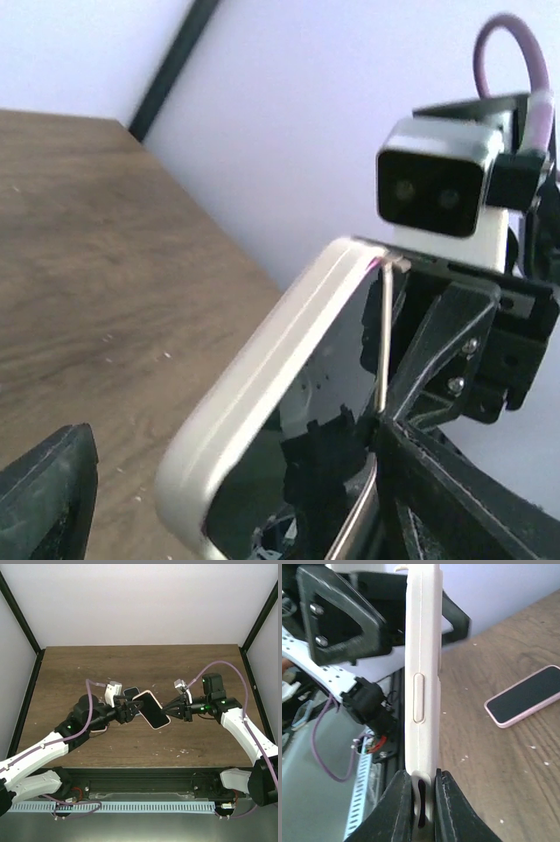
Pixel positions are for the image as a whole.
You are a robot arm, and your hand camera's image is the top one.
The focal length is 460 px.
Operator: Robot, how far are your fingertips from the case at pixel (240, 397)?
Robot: Approx. 2.1 centimeters
